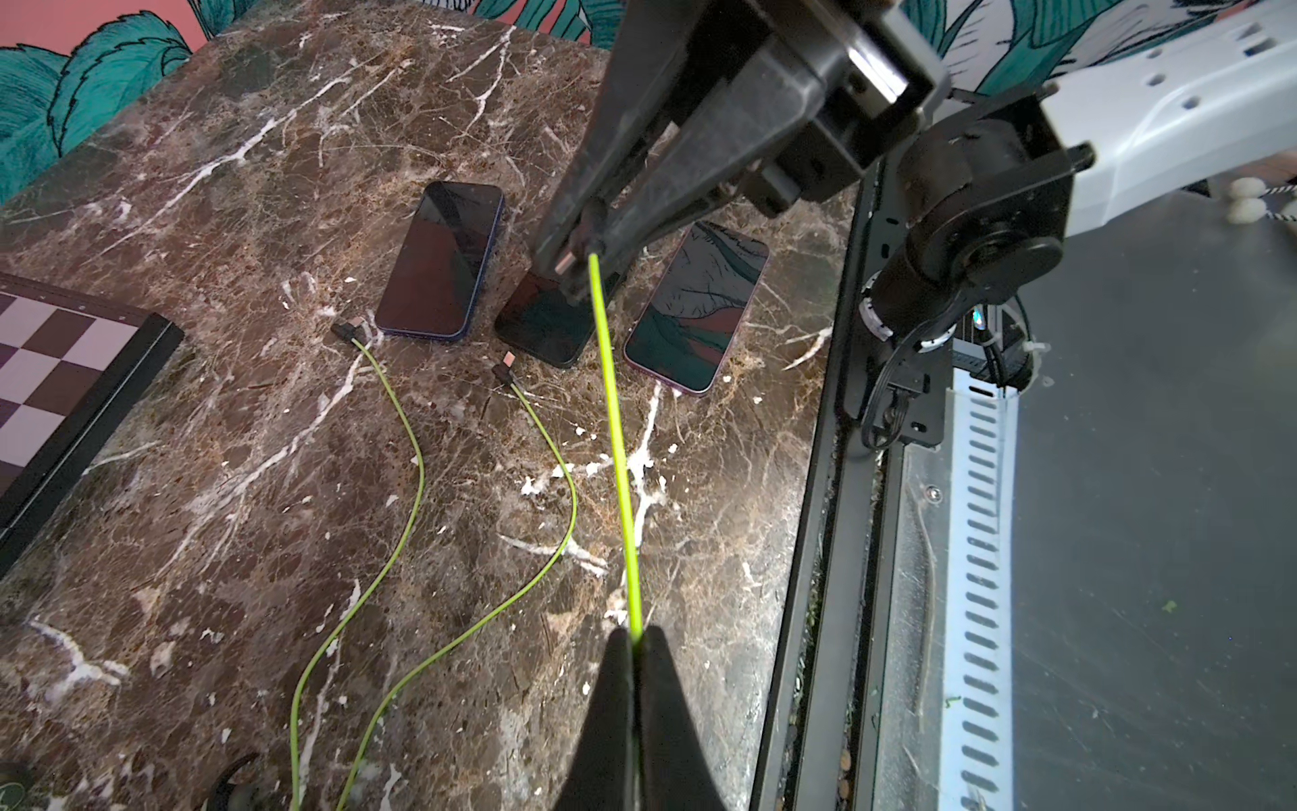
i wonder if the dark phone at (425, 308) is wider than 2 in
Yes.
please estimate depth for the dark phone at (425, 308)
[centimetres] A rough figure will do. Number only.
35
